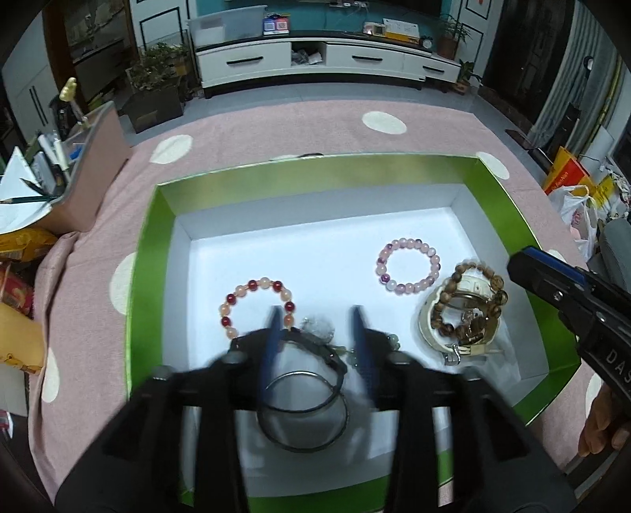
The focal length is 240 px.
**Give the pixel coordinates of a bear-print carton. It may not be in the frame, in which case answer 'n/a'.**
n/a

**From the camera, how far is the white TV cabinet at (316, 59)? (Unit: cm) No need to be exact. It may not be in the frame, in which case answer 'n/a'.**
From where the picture was taken, the white TV cabinet at (316, 59) is about 129 centimetres away.

**Checking: how far is the green box at (150, 253) from my camera right now? (Unit: cm) No need to be exact. It may not be in the frame, in which case answer 'n/a'.**
The estimated depth of the green box at (150, 253) from the camera is 13 centimetres.

